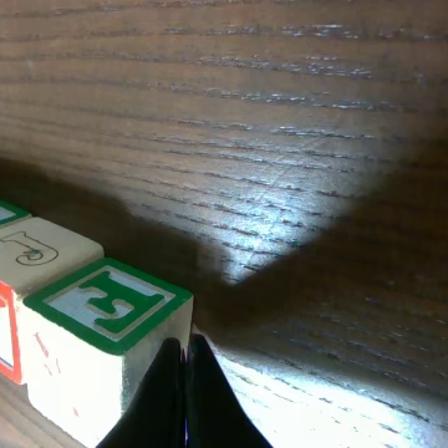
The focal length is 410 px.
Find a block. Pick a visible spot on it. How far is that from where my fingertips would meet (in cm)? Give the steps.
Where the fingertips would meet: at (175, 370), depth ≈ 9.5 cm
Block: at (101, 317), depth ≈ 8.8 cm
Forward = object depth − fingertip depth = 8.8 − 9.5 = -0.7 cm
Right of the fingertips ≈ -1.6 cm
Down from the fingertips ≈ -1.4 cm
Distance = √(forward² + right² + down²) = √((-0.7)² + (-1.6)² + (-1.4)²) = 2.2 cm
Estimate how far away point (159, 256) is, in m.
0.103
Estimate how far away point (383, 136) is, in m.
0.068
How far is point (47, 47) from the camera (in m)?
0.104
